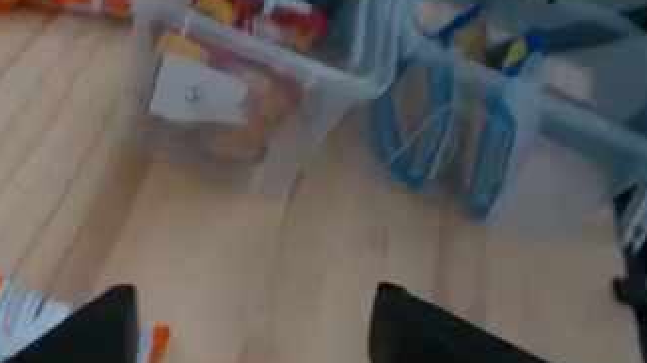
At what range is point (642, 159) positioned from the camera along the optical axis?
0.543m

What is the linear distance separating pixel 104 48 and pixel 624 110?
0.465 m

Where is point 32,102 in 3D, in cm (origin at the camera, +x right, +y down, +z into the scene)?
(-23.5, -6.5, 49.2)

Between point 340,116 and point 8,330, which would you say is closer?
point 8,330

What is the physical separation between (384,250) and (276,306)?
0.402ft

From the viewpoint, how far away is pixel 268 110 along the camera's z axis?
453 millimetres

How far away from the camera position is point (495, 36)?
63.6cm

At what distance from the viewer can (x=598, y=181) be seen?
572mm

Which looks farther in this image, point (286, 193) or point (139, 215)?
point (286, 193)

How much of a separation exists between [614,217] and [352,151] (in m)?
0.305

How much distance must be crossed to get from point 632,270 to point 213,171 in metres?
0.432

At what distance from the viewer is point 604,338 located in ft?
1.992

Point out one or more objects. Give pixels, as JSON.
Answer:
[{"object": "orange packet", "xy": [26, 332]}]

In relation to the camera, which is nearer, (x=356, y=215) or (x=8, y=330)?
(x=8, y=330)

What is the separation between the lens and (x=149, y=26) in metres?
0.410

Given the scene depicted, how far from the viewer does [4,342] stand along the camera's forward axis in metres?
0.331

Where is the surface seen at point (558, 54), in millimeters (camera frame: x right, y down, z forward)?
(219, -121, 669)

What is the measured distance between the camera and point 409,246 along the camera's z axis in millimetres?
573
